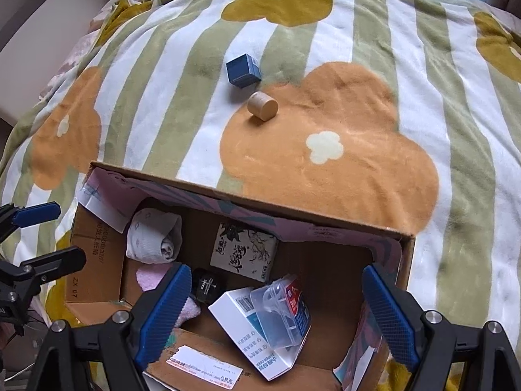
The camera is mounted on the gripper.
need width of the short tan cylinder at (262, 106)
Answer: 4.0 centimeters
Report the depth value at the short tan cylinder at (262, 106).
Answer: 28.2 centimeters
